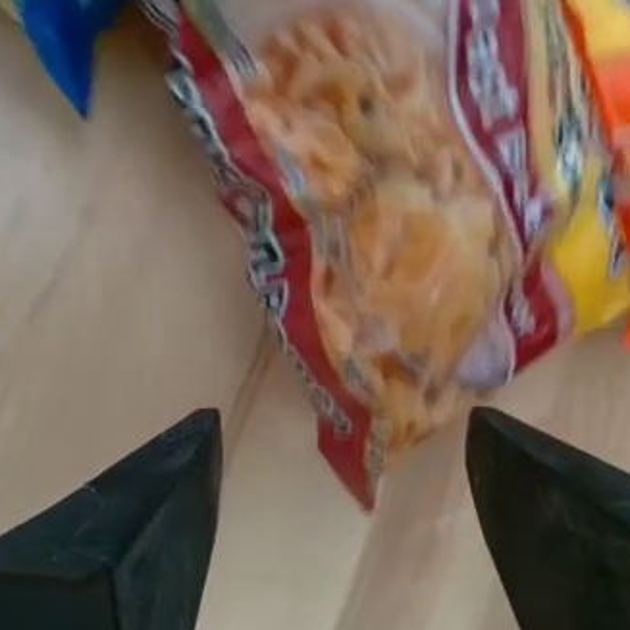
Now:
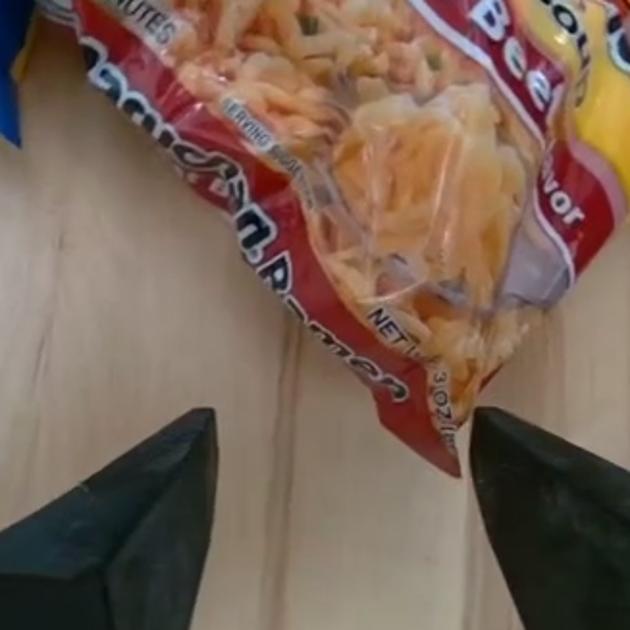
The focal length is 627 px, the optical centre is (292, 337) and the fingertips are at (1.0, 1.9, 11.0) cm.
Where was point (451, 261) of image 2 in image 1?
[421, 337]
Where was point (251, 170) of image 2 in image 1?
[279, 205]
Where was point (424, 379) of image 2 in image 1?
[367, 423]
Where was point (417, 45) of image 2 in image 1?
[448, 152]
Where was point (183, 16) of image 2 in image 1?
[267, 63]
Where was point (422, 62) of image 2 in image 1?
[448, 168]
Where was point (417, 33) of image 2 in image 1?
[451, 143]
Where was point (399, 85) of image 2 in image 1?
[424, 180]
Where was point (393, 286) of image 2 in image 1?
[368, 342]
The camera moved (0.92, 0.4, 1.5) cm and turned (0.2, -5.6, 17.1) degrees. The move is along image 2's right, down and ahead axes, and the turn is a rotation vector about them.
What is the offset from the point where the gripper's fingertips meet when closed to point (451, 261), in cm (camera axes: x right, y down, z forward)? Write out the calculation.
Same point in image 1: (421, 337)
Lens distortion: small
With the camera's turn undone = (421, 337) rotated by (-0.2, 5.6, -17.1) degrees = (480, 291)
Disparity in y = 291 - 261 = 30 px
Pixels from centre = 291 - 337 = -46 px
Depth = (focal length · move down - pixels from centre · move ahead) / disparity = (627 · 0.4 - (-46) · 1.5) / 30 = (250.8 - (-69)) / 30 = 319.8 / 30 = 10.7 cm
Right of the camera = (x - centre x) · depth / focal length = (451 - 292) · 10.7 / 627 = 2.7 cm
Down from the camera = (y - centre y) · depth / focal length = (261 - 337) · 10.7 / 627 = -1.3 cm
From the fingertips = (right, down, depth) - fingertips = (2.7, -1.3, 10.7) - (1.0, 1.9, 11.0) = (1.7, -3.2, -0.3) cm
Is that point where the fingertips would close? no
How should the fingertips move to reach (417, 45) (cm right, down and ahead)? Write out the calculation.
Same point in image 1: (448, 152)
Lens distortion: small
With the camera's turn undone = (448, 152) rotated by (-0.2, 5.6, -17.1) degrees = (450, 102)
Disparity in y = 102 - 45 = 57 px
Pixels from centre = 102 - 337 = -235 px
Depth = (focal length · move down - pixels from centre · move ahead) / disparity = (627 · 0.4 - (-235) · 1.5) / 57 = (250.8 - (-352.5)) / 57 = 603.3 / 57 = 10.6 cm
Right of the camera = (x - centre x) · depth / focal length = (417 - 292) · 10.6 / 627 = 2.1 cm
Down from the camera = (y - centre y) · depth / focal length = (45 - 337) · 10.6 / 627 = -4.9 cm
From the fingertips = (right, down, depth) - fingertips = (2.1, -4.9, 10.6) - (1.0, 1.9, 11.0) = (1.1, -6.8, -0.4) cm
Is that point where the fingertips would close? no
